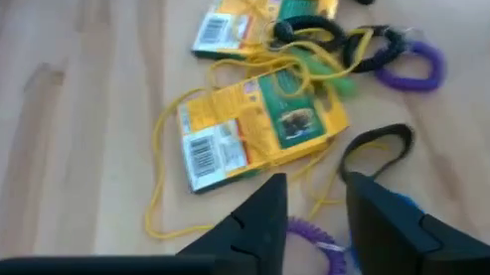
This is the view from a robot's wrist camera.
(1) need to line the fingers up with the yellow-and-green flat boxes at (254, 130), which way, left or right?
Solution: left
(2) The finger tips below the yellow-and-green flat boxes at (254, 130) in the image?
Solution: yes
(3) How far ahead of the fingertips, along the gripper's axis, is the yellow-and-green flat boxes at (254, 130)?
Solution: about 11.7 cm
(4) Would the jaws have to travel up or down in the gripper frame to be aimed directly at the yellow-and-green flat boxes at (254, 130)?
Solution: down
